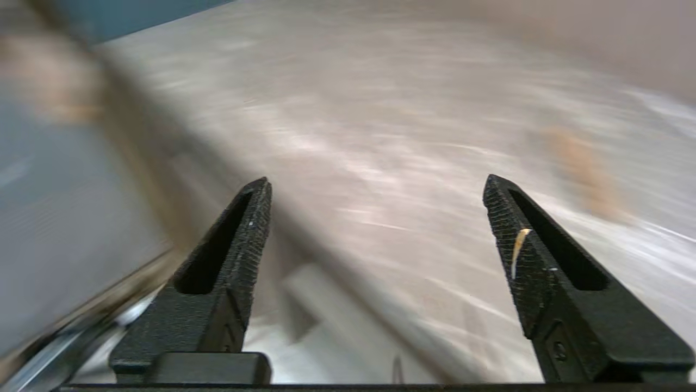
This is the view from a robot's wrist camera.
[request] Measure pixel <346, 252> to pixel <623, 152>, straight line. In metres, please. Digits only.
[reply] 0.355
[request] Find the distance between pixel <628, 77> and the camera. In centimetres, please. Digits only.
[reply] 52.4
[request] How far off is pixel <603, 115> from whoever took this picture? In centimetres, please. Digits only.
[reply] 45.7
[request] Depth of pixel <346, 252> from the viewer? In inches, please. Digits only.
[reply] 12.4
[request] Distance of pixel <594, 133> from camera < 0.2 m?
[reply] No
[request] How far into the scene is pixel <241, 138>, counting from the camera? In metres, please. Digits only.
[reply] 0.400
